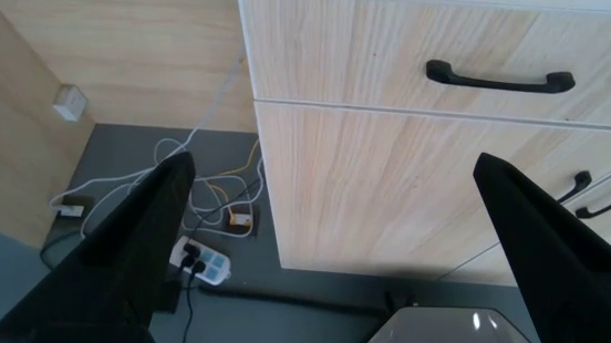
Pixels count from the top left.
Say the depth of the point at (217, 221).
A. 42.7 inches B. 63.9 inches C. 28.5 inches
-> A
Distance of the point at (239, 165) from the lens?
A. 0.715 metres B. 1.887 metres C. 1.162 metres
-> C
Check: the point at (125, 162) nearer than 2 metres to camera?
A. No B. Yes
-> B
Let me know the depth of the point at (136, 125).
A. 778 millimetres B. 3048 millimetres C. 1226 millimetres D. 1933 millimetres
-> C
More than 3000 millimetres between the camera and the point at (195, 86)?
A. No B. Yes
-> A
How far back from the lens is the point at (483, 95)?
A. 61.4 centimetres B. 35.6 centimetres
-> B
